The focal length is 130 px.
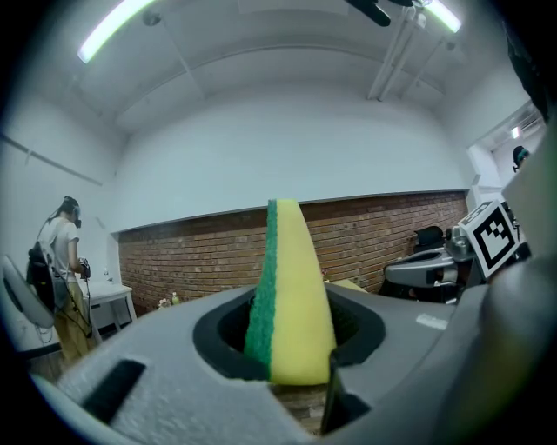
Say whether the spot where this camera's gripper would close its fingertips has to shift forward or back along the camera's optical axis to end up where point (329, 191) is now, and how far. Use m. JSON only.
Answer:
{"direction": "forward", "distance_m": 0.886}

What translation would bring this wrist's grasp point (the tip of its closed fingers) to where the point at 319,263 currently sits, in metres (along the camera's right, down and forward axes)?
(0.307, 0.307, 0.937)

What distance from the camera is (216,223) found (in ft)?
3.712

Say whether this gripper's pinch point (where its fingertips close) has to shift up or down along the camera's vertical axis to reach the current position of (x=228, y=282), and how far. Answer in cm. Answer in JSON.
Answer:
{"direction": "down", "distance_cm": 48.7}

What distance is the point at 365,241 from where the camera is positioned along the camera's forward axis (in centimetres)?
106.3

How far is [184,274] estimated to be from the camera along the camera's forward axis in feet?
3.511

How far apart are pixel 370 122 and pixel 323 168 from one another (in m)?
0.945

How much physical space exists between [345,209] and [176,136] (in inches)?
81.50

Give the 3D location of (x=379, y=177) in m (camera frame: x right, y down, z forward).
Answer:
(0.880, -0.393, 1.006)

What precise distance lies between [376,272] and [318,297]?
1.334 m

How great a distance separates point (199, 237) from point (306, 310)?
4.341ft

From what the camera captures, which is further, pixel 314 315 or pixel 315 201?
pixel 315 201

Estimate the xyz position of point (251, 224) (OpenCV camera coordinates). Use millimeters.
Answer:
(-261, 33, 1117)

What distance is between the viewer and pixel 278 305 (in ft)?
0.225

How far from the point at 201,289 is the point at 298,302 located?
138.0 cm

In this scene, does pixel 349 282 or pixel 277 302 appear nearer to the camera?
pixel 277 302

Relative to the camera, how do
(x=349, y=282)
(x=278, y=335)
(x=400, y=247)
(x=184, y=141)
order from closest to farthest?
(x=278, y=335), (x=349, y=282), (x=400, y=247), (x=184, y=141)

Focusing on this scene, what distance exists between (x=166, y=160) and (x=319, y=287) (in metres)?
1.831

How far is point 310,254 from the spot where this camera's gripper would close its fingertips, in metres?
0.033

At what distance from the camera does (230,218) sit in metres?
1.132

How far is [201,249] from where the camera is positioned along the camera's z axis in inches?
43.33

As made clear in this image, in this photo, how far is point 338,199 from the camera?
39.77 inches

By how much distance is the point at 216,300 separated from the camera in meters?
0.065

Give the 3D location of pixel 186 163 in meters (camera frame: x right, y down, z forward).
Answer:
(-0.958, -0.575, 1.089)

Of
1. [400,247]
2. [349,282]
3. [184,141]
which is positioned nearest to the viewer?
[349,282]

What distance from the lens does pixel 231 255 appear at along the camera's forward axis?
1083 mm
